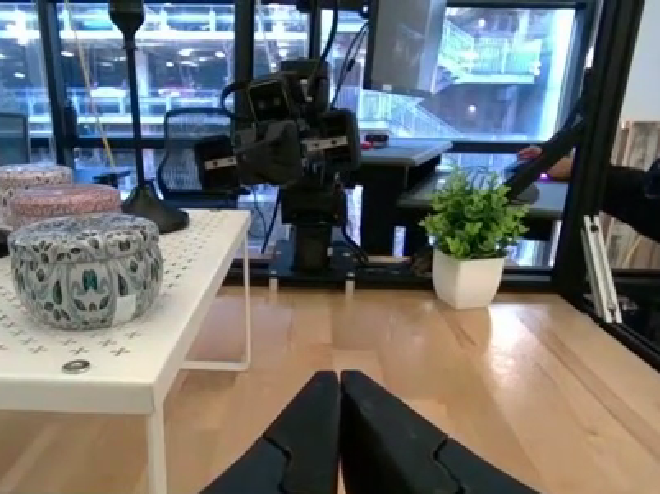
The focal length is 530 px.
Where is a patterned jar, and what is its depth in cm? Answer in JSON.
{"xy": [86, 256], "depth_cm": 21.0}
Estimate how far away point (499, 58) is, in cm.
331.6
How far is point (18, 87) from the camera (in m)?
3.355
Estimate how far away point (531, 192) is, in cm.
108.2
